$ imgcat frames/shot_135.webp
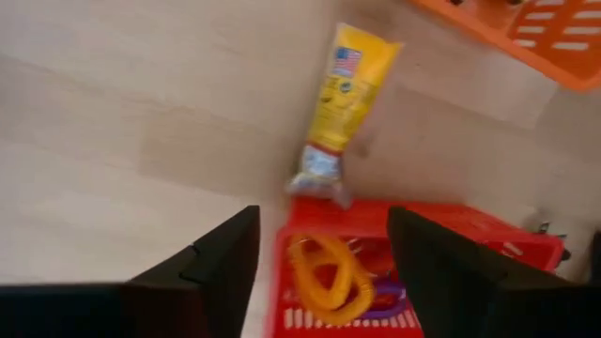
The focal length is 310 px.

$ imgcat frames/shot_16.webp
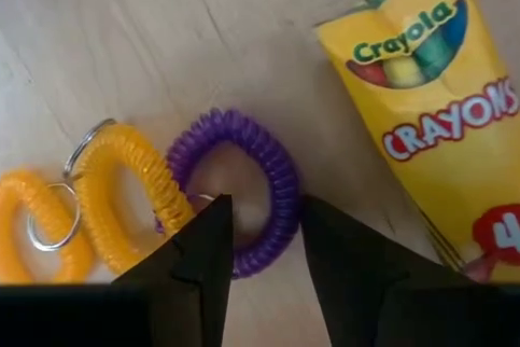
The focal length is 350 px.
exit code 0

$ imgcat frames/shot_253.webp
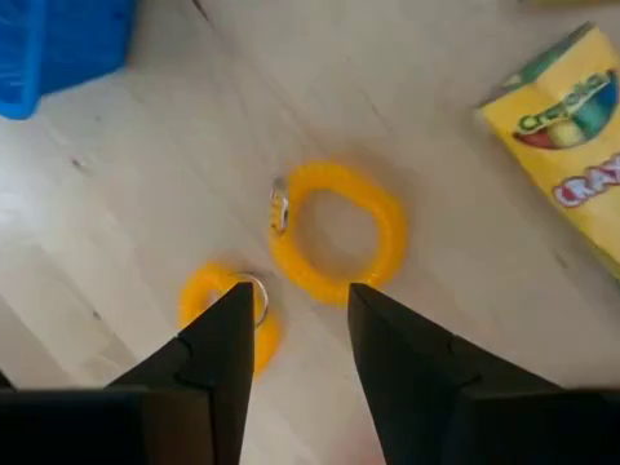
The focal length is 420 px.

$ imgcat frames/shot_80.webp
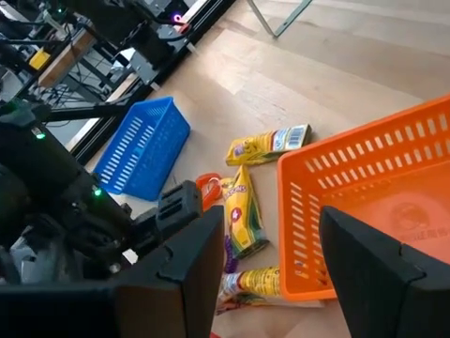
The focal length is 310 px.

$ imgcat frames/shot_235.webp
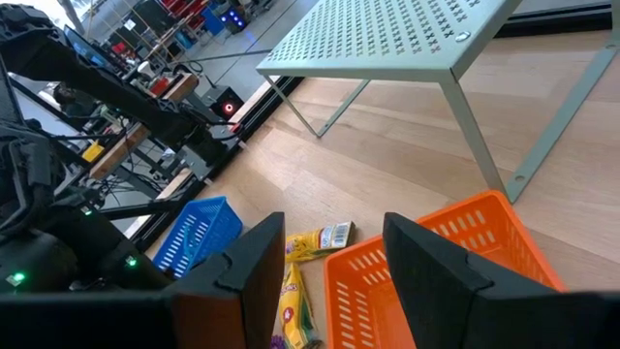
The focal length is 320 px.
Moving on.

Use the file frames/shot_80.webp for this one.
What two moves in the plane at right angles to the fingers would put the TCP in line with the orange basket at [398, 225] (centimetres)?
right 10.1cm, down 6.3cm
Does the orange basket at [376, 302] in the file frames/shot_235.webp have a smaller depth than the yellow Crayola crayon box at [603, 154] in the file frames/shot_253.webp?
no
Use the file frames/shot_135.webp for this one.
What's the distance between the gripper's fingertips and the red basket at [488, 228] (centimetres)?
approx. 10.7cm
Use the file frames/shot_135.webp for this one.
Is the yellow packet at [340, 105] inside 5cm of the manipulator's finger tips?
no
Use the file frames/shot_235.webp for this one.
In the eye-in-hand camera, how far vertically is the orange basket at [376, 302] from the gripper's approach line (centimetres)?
down 15.7cm
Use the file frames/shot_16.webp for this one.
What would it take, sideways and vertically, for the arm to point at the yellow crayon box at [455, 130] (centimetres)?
right 3.6cm, up 3.4cm
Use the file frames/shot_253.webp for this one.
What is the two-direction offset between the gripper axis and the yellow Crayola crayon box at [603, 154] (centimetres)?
right 7.7cm, up 3.6cm
